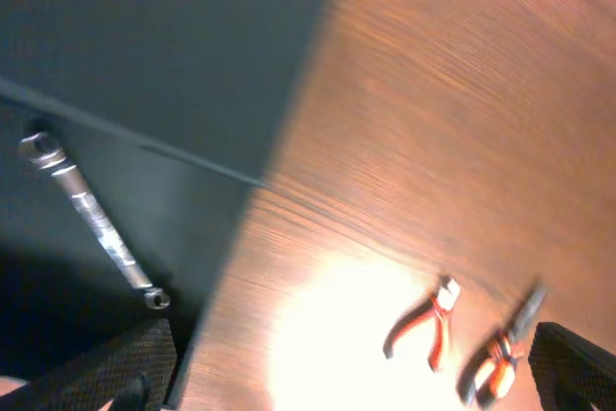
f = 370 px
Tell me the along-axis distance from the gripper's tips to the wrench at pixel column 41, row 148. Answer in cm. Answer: 19.7 centimeters
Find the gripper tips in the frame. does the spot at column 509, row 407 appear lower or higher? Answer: lower
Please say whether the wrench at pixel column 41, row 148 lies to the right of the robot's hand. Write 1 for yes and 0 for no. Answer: 0
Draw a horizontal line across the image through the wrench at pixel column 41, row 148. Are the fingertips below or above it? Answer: below
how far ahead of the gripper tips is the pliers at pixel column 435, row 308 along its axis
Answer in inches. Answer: 9.8 inches
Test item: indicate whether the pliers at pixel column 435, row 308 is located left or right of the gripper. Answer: right
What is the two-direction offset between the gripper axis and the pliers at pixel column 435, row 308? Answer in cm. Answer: right: 8.9 centimeters, down: 20.0 centimeters
